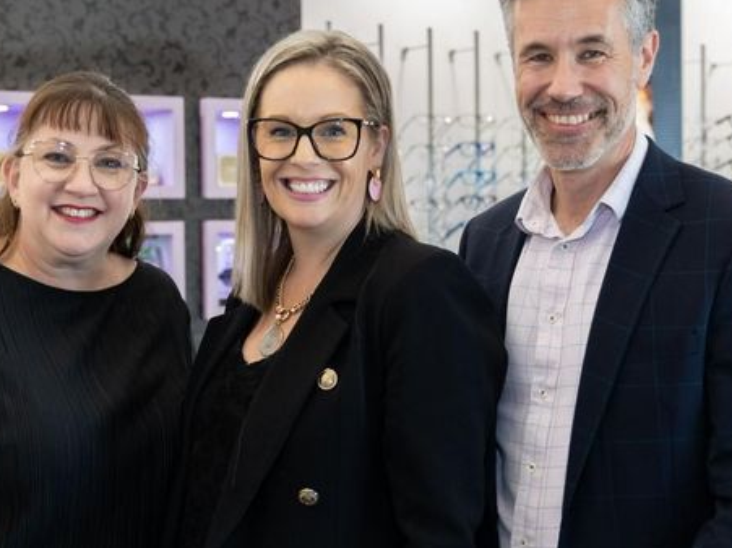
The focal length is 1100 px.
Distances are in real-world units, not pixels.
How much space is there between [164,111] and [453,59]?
1882mm

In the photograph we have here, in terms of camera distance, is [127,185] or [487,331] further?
[127,185]

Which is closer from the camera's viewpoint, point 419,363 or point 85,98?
point 419,363

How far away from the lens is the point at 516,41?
1725 mm

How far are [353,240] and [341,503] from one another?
0.42m

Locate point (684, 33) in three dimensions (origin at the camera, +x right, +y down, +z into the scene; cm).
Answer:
(192, -146, 674)

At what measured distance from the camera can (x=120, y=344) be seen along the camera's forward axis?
6.93ft

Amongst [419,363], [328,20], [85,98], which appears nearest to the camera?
[419,363]

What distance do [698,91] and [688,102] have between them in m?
0.11

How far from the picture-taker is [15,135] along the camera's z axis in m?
2.09

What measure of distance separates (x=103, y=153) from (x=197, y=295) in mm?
2984

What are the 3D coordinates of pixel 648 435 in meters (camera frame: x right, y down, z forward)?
(0.39, 0.23, 1.56)

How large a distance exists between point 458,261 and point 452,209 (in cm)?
432

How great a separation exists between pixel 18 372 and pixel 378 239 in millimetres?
704

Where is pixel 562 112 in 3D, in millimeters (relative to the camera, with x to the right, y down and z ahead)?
(296, -244, 1675)

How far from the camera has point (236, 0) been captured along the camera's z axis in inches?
194

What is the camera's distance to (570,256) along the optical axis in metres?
1.72

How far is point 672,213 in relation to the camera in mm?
1610

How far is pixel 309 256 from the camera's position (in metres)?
1.86

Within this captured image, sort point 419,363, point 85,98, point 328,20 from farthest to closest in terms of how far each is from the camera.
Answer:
1. point 328,20
2. point 85,98
3. point 419,363

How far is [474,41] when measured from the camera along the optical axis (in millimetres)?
6069

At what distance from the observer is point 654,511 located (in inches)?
61.7

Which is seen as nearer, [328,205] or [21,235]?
[328,205]
